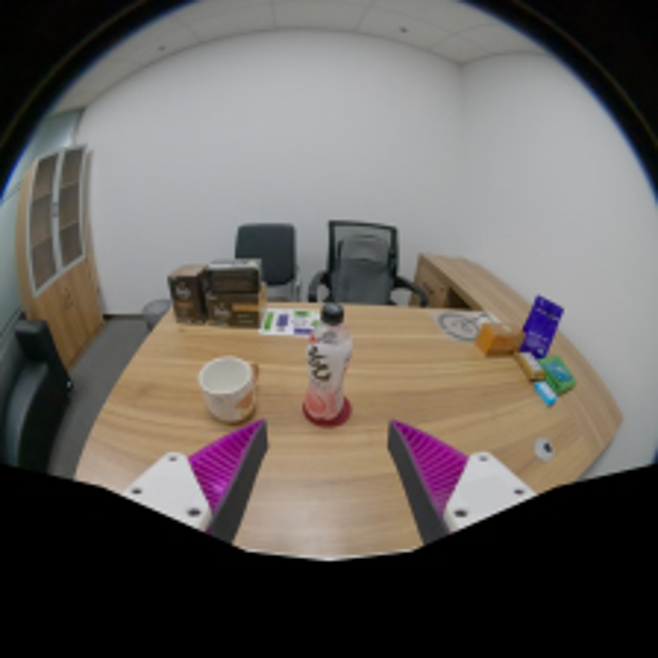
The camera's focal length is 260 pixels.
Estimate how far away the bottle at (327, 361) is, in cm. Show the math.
True size ≈ 5.4 cm
Opposite edges: (309, 361), (347, 363)
Size in pixels = √((347 - 309)² + (363 - 361)²) = 38 px
Depth = focal length · true size / size in pixels = 260 · 5.4 / 38 = 36.9 cm
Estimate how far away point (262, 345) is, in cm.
61.1
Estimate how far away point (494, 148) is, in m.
1.079
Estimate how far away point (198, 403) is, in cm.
43.3
